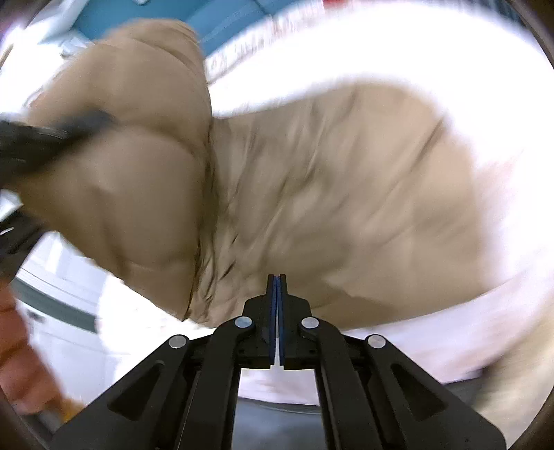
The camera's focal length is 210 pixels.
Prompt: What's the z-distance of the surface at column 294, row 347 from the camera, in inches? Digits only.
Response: 2.6

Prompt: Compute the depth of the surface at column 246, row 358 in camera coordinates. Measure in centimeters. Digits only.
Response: 6.2

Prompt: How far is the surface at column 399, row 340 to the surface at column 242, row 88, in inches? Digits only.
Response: 31.3

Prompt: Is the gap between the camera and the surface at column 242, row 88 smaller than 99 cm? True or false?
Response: True

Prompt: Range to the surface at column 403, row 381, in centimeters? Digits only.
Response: 4.5

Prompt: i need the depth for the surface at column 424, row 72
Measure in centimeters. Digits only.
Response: 21.3

